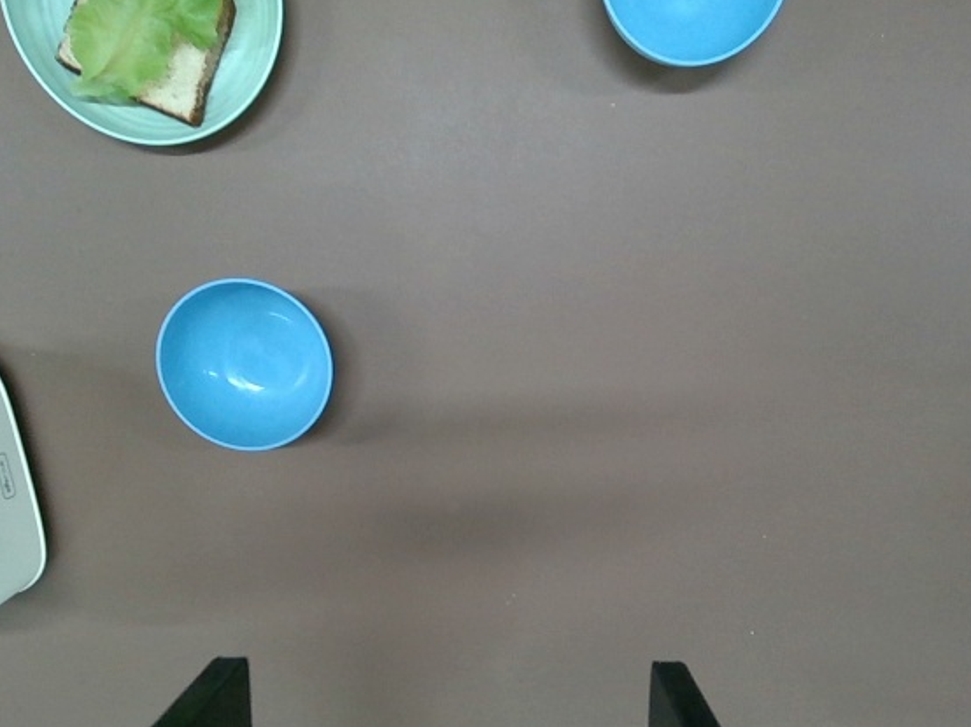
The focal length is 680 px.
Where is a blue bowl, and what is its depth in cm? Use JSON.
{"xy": [242, 354], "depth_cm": 55.8}
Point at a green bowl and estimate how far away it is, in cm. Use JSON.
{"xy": [235, 91], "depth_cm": 51.6}
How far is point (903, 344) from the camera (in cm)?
58.7
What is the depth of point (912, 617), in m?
0.65
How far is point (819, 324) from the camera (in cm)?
58.1
